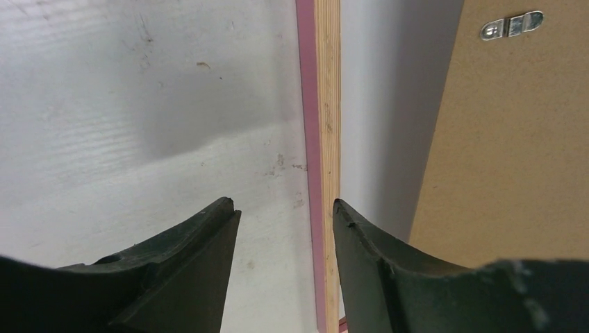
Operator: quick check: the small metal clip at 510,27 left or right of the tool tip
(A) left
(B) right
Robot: B
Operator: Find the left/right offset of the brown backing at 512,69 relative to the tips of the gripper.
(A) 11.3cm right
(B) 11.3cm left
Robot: A
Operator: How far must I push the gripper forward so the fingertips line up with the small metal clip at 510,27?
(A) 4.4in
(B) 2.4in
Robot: B
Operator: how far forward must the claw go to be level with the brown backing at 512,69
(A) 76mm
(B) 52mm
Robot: B
